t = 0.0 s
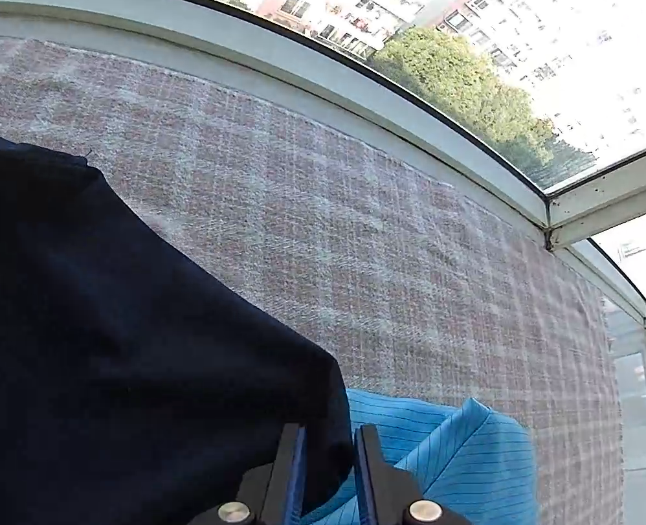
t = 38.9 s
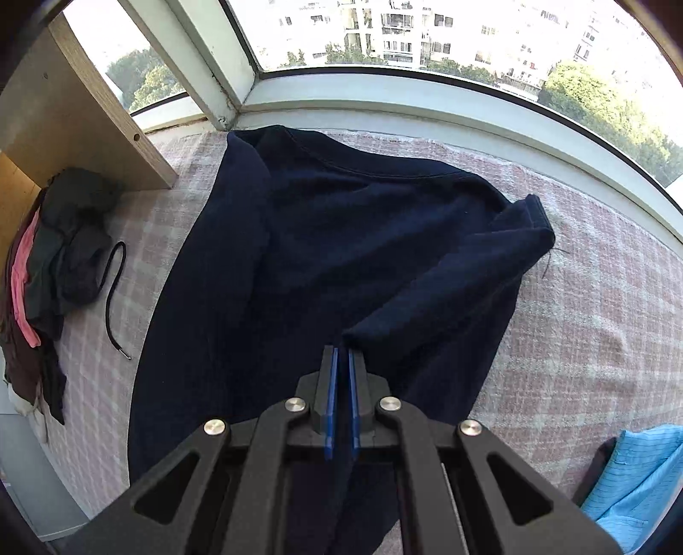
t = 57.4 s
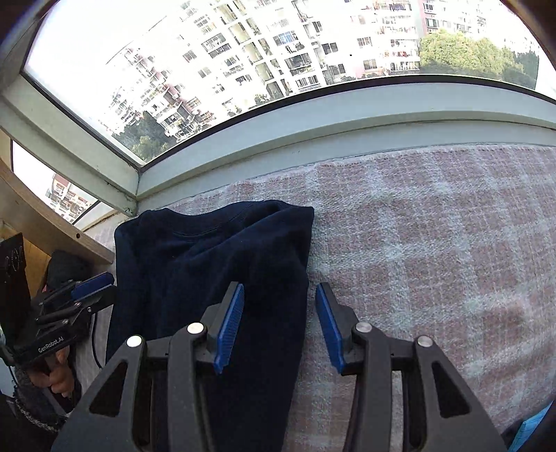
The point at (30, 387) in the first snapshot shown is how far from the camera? 11.1 centimeters.
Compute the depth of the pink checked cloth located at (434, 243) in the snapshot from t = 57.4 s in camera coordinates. 11.5 centimeters.
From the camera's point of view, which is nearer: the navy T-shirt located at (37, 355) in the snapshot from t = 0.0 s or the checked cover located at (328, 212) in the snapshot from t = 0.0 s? The navy T-shirt.
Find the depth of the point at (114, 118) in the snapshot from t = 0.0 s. 17.2 centimeters.
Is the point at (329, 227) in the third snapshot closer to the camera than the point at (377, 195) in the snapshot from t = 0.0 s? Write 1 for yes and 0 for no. 1
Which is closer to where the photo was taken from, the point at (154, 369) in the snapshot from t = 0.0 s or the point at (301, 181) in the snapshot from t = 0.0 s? The point at (154, 369) in the snapshot from t = 0.0 s.
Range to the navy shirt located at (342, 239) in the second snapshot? 16.1 centimeters.
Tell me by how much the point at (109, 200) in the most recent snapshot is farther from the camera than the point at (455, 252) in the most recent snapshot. 14.5 centimeters.
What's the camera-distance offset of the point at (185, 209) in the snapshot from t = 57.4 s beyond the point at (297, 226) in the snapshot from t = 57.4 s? 8.5 centimeters.
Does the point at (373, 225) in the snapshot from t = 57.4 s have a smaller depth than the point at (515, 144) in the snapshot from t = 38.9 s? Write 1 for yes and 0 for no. 1
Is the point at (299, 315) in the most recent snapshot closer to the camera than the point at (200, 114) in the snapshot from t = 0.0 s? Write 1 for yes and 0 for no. 1
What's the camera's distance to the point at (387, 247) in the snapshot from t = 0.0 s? 24.0 centimeters.
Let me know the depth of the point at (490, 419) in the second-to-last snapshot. 13.2 centimeters.
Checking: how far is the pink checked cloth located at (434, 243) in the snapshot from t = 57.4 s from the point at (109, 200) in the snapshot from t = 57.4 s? 39.0 centimeters.
